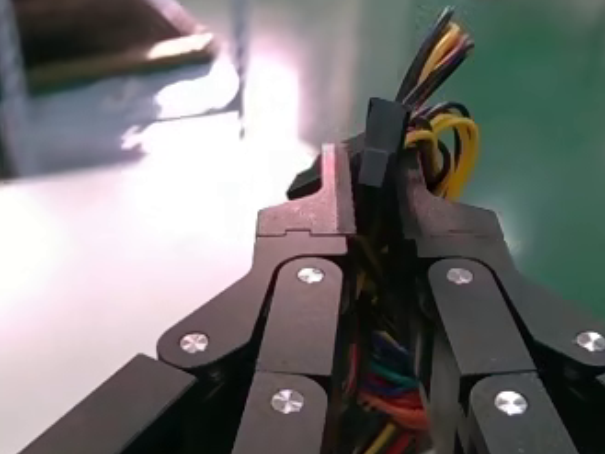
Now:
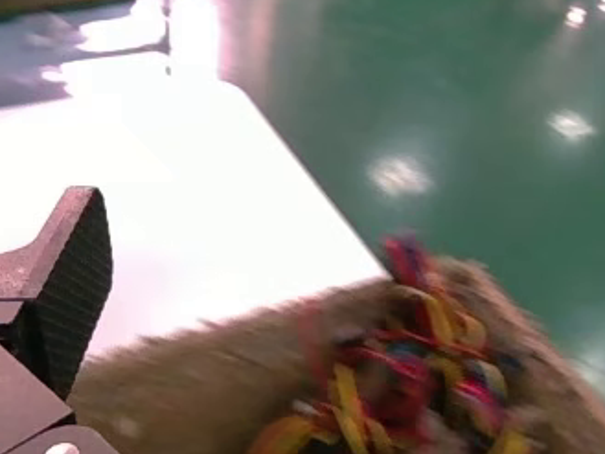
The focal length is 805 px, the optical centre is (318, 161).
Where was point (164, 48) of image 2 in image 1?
[239, 109]
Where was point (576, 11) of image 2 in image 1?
out of view
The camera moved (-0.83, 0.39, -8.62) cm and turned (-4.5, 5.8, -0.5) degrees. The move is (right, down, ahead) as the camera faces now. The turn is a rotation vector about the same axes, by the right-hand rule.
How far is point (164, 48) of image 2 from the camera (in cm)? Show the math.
Same point in image 1: (239, 109)
Lens distortion: small
Without the rotation = (239, 109) rotated by (4.5, -5.8, 0.5) degrees = (155, 43)
Shift in x = 155 - 164 = -9 px, too small to triangulate
Estimated depth ~ 187.4 cm
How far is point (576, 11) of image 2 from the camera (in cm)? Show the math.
Same point in image 1: out of view, so can't triangulate
Estimated depth ~ 326.6 cm
